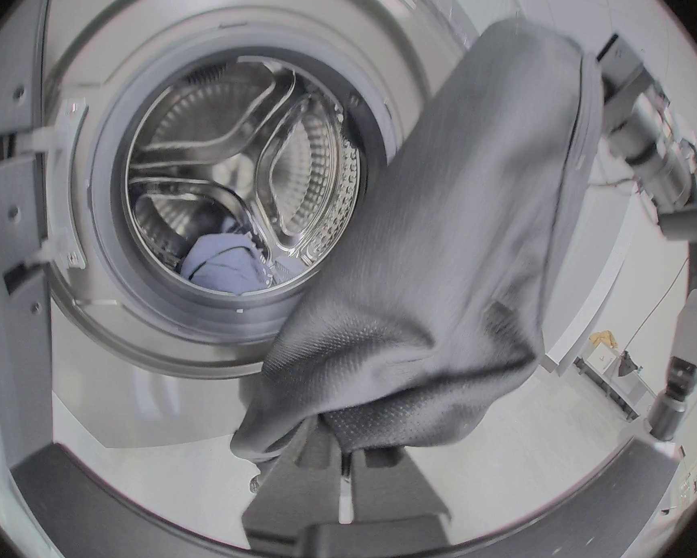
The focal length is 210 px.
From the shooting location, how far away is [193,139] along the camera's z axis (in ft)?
0.932

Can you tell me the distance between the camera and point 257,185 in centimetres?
40.4

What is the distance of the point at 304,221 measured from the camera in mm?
543

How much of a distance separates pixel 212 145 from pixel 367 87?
32.2 cm

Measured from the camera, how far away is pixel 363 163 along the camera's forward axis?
258 mm

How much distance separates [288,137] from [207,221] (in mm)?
261

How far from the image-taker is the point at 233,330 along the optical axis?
0.742 ft

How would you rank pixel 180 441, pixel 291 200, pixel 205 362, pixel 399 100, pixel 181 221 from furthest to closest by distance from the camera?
pixel 291 200 > pixel 181 221 > pixel 180 441 > pixel 205 362 > pixel 399 100

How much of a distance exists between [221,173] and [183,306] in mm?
299

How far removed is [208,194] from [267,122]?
191mm

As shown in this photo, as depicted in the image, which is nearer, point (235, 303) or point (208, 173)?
point (235, 303)

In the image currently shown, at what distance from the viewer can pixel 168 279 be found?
0.659ft

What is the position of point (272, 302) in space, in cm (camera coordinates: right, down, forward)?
(-11.1, 3.4, 29.2)

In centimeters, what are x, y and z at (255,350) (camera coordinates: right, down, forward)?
(-12.5, 9.7, 25.9)

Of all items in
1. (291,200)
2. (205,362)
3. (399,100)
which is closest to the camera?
(399,100)

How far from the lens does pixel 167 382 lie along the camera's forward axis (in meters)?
0.192

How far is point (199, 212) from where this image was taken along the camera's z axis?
1.281 feet

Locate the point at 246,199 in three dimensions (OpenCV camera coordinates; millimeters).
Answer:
(-223, -175, 410)

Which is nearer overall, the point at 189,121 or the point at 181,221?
the point at 189,121

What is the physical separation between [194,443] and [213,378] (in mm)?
239

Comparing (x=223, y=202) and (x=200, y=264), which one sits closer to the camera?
(x=200, y=264)

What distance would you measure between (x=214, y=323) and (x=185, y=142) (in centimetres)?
34.6

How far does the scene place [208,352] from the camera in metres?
0.215
